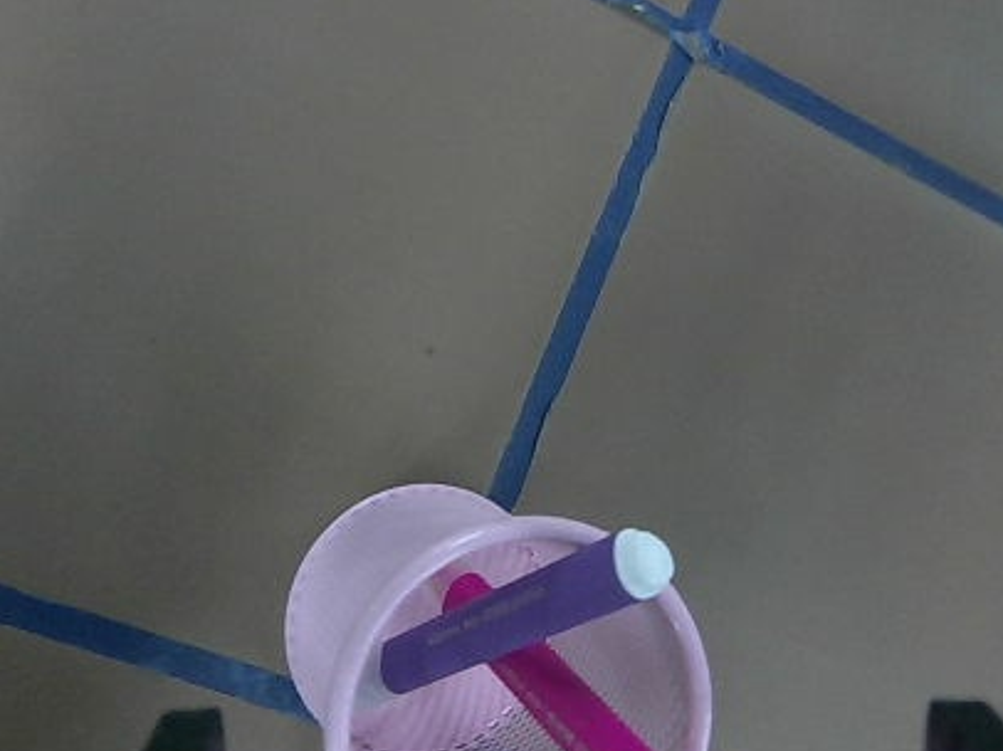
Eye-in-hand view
Does the purple pen seen at (623, 571) measure less than 0.98 inches from side to side?
(a) No
(b) Yes
(b)
What depth would a depth sensor at the camera report for the purple pen seen at (623, 571)?
(a) 18 inches
(b) 5 inches
(c) 34 inches
(d) 10 inches
(d)
